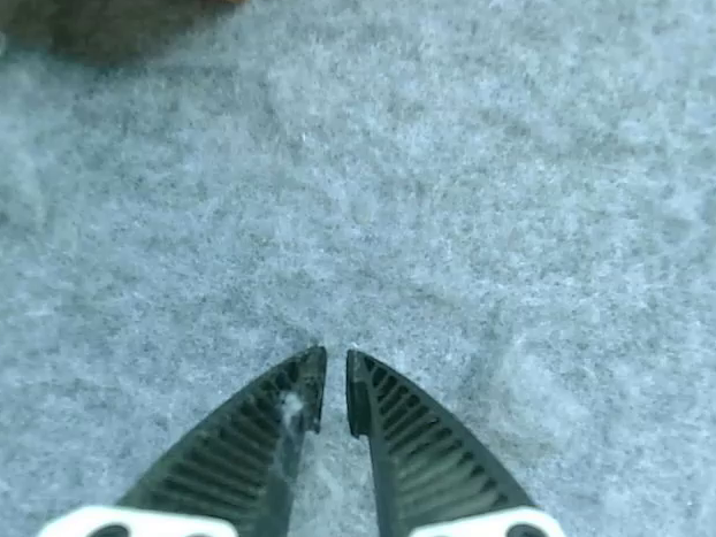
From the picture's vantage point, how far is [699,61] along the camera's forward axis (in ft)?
0.48

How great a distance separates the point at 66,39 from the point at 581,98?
14.4 centimetres

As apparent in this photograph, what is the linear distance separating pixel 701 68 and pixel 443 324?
0.348 feet

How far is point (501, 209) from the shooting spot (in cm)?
14.0

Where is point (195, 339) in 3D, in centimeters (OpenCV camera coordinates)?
(-4.2, 1.8, 13.4)

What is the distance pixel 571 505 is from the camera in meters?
0.13

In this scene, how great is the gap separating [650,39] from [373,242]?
10.0 cm

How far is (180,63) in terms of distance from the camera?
14.4 cm

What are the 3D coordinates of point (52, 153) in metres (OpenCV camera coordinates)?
(-0.081, -0.030, 0.140)

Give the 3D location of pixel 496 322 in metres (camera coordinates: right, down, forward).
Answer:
(0.037, 0.014, 0.136)

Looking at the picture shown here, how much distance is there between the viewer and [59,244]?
0.14m

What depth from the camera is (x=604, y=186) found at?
14.1 cm

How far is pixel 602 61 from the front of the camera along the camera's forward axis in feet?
0.48

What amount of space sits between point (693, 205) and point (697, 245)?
11 mm

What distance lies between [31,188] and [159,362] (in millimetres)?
57

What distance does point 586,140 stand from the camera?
0.470 feet

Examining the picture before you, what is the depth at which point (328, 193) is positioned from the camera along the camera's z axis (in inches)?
5.50

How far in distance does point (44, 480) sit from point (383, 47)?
0.467ft
